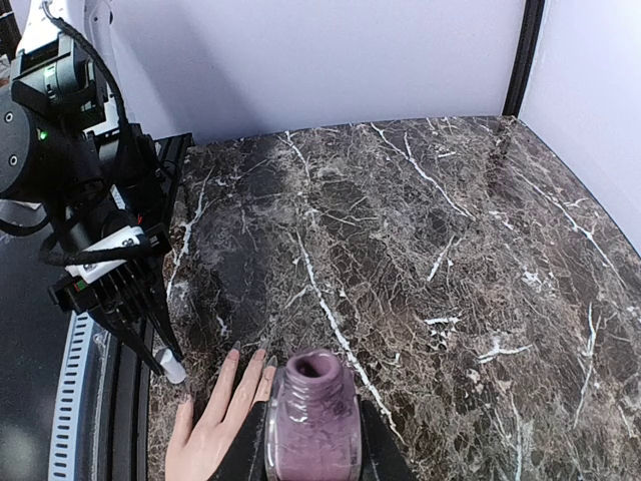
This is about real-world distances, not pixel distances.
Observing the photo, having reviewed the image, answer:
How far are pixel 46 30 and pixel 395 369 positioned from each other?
45.2 cm

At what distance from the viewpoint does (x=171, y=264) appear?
419 millimetres

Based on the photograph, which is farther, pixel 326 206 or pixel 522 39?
pixel 522 39

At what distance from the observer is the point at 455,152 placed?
1.809 feet

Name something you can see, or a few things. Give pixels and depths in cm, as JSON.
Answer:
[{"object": "open purple polish bottle", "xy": [311, 416], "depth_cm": 6.4}]

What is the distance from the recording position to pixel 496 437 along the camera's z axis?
0.840 feet

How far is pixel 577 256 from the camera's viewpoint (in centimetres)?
38.7

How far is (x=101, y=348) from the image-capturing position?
337 mm

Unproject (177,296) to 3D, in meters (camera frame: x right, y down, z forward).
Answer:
(-0.159, 0.065, 0.387)

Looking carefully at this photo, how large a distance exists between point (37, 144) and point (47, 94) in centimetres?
8.9

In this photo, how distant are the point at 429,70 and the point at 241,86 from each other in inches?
14.90

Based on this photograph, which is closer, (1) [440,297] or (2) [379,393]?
(2) [379,393]

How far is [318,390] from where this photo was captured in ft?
0.210

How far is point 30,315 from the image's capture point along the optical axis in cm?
36.5

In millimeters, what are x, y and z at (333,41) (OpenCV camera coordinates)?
(40, -366, 556)

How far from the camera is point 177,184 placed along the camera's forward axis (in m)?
0.532

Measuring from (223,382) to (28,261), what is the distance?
0.422 metres

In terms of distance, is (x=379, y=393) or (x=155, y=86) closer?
(x=379, y=393)
